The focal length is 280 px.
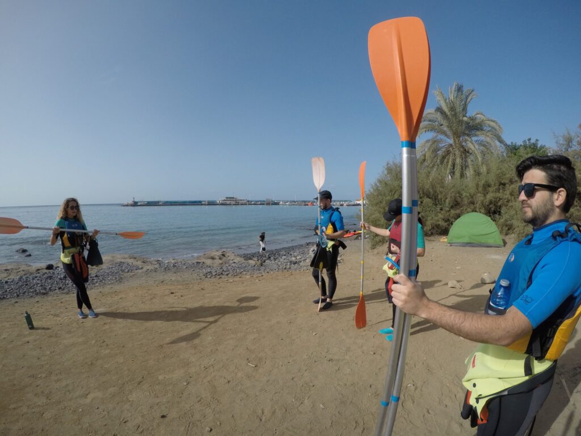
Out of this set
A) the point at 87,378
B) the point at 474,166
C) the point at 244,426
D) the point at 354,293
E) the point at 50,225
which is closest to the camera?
the point at 244,426

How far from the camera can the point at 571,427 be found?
2.59m

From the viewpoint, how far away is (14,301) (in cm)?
799

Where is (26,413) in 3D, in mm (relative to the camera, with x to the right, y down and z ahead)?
(-3009, 2231, 3164)

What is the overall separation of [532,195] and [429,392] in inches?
110

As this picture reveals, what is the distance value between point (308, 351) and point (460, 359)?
2.17 meters

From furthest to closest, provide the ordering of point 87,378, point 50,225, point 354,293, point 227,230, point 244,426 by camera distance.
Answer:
point 50,225, point 227,230, point 354,293, point 87,378, point 244,426

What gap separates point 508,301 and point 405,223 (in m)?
0.88

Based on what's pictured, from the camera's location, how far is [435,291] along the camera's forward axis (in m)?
6.99

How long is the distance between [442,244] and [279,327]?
36.2ft

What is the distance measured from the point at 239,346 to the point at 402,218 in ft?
13.7

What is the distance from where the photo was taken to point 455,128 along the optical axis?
17.5 meters

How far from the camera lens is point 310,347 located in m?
4.46

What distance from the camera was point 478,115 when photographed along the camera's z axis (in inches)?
683

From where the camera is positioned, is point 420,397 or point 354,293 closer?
point 420,397

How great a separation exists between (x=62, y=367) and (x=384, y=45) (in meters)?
5.57

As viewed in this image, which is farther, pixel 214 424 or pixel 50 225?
pixel 50 225

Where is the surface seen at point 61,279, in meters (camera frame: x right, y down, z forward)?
(-9.19, 2.47, 11.12)

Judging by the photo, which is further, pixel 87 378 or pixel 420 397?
pixel 87 378

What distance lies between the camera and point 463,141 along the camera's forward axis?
17.8m

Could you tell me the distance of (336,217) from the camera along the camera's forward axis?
18.7ft

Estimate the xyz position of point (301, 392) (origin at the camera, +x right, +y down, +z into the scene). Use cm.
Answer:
(14, 213, 339)

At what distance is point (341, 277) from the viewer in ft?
29.8
